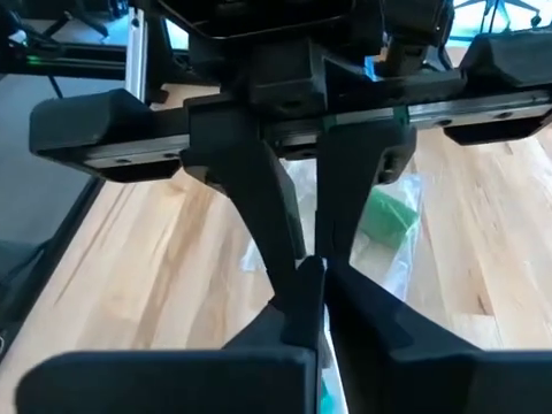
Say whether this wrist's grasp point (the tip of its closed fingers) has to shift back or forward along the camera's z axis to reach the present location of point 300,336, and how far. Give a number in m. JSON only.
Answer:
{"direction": "back", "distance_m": 0.046}

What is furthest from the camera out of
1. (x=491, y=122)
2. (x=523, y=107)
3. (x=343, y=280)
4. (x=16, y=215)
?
(x=16, y=215)

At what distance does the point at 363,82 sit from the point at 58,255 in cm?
34.7

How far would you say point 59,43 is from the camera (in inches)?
23.63

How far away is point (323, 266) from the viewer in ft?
0.324

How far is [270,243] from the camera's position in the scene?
0.120 metres

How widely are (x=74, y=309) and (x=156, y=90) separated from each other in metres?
0.333

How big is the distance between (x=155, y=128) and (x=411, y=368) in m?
0.116

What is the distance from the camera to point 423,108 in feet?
0.405

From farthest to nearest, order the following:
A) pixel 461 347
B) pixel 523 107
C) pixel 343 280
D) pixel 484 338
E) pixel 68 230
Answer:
pixel 68 230
pixel 484 338
pixel 523 107
pixel 343 280
pixel 461 347

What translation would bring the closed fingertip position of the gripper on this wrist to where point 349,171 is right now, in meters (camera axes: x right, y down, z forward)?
(0.008, -0.030, 0.006)

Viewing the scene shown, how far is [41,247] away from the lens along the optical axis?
363 mm

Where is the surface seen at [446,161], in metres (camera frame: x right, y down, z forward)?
(0.212, -0.056, 0.453)

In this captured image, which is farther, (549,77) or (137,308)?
(137,308)

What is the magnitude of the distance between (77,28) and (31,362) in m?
2.649

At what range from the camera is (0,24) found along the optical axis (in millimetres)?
543

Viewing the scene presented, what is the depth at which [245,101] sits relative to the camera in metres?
0.121

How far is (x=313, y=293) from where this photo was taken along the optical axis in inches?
3.16

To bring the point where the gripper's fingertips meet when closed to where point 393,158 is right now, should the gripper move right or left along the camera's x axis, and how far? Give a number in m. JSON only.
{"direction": "right", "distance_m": 0.024}

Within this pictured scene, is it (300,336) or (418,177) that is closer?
(300,336)

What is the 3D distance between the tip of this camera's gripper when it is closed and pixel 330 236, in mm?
12

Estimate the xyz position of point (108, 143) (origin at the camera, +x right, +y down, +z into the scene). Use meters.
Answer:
(-0.057, -0.022, 0.128)

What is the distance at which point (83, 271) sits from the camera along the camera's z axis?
0.350m

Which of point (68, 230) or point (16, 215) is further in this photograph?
point (16, 215)

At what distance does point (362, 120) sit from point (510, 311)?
0.295 m

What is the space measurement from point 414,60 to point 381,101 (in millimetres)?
443

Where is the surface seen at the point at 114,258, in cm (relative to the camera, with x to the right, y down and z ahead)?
(-15.4, 4.9, 36.1)
